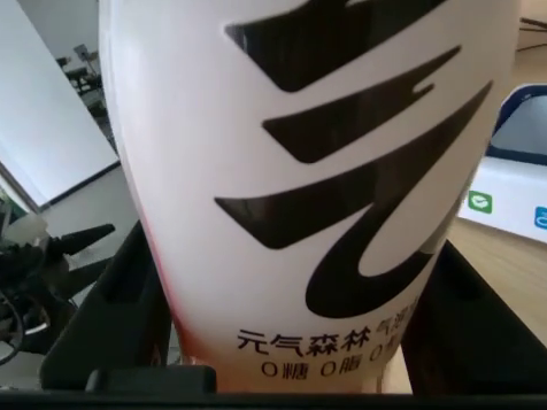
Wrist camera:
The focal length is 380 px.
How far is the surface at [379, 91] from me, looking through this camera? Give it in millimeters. 49 mm
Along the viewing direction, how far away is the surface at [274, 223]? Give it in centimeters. 5.8 cm
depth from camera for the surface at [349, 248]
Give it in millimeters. 62 mm
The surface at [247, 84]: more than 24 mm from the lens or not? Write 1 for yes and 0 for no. 1
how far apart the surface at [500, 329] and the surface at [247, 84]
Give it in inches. 2.7 in
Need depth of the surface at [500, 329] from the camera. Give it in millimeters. 76 mm
